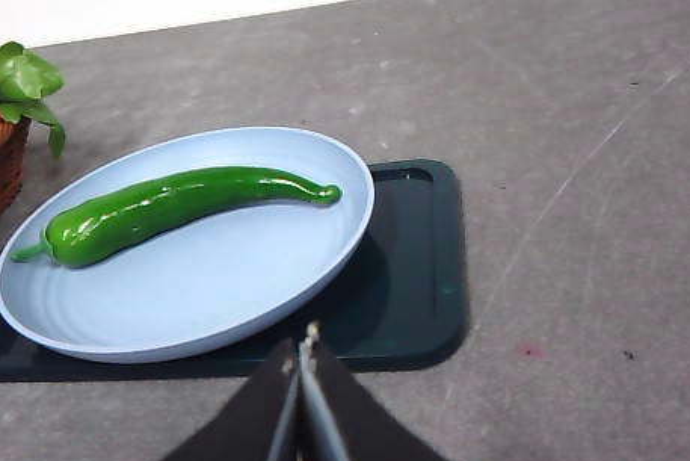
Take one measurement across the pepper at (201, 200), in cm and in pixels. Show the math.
Actual size: about 14.6 cm
Endpoints: (40, 242), (300, 176)
Size in the image = sqrt((300 - 40)^2 + (242 - 176)^2) = 268 px
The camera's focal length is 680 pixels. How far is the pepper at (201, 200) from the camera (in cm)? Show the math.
Distance = focal length * actual size / size in the image = 680 * 14.6 / 268 = 37.0 cm
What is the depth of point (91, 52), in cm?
74.5
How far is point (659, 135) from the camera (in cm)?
39.0
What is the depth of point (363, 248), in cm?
35.4
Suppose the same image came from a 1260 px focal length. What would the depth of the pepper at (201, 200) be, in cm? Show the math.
Distance = focal length * actual size / size in the image = 1260 * 14.6 / 268 = 68.6 cm
